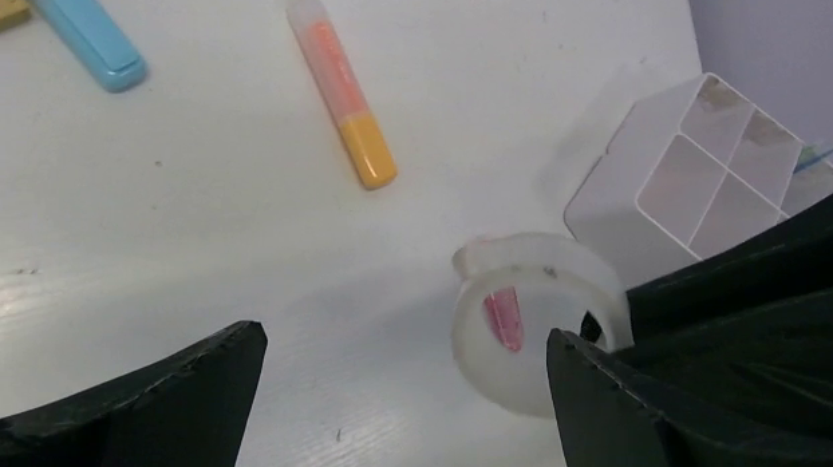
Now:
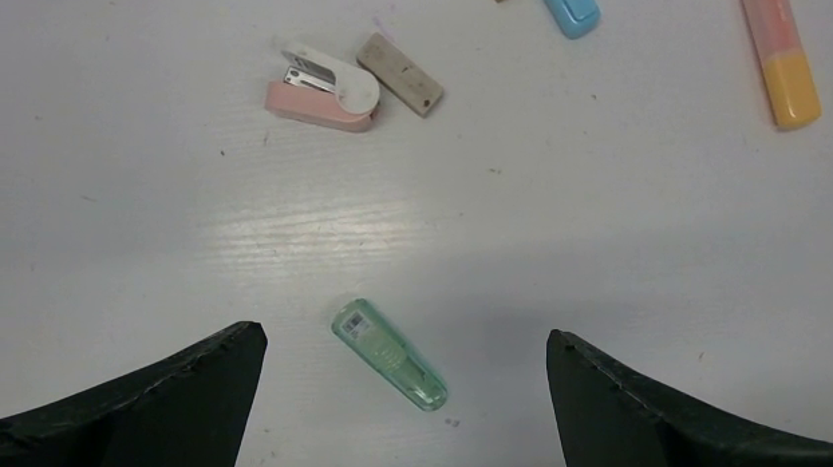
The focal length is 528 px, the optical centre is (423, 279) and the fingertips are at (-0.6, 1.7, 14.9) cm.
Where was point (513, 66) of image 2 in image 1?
[28, 126]
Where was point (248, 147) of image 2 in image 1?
out of view
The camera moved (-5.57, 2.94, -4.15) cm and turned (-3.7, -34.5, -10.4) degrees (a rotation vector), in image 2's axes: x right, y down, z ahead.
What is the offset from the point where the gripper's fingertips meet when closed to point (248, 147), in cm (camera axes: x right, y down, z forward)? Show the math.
Match in image 1: out of view, so can't triangulate
Depth ≈ 32.3 cm
Right of the camera = (x - centre x) · depth / focal length = (248 - 423) · 32.3 / 528 = -10.7 cm
Down from the camera = (y - centre y) · depth / focal length = (147 - 279) · 32.3 / 528 = -8.1 cm
Offset = (right, down, depth) - fingertips = (-10.7, -8.1, 32.3) - (-0.6, 1.7, 14.9) = (-10.1, -9.8, 17.4) cm
Is that point where the fingertips would close? no
